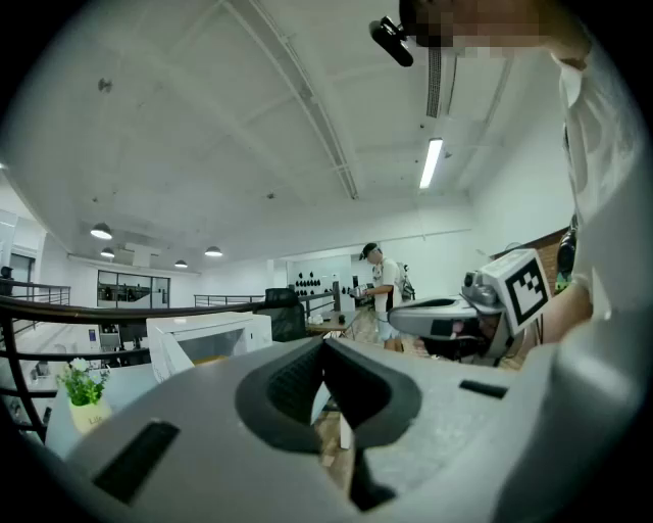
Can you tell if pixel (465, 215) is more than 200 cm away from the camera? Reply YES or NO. YES.
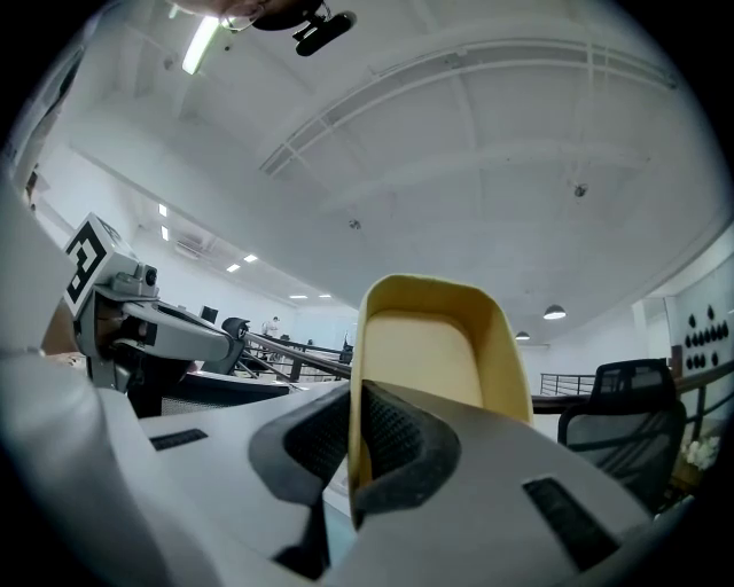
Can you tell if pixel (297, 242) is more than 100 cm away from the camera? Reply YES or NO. YES.
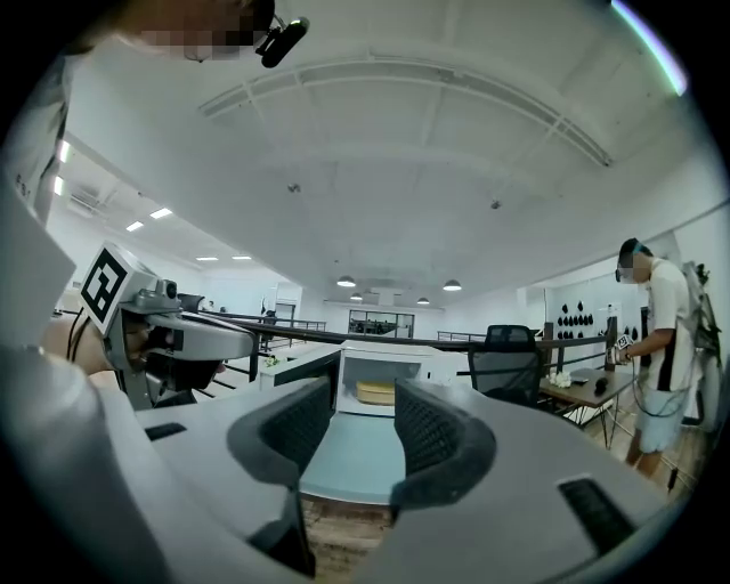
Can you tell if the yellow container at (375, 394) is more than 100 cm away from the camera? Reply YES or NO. NO.
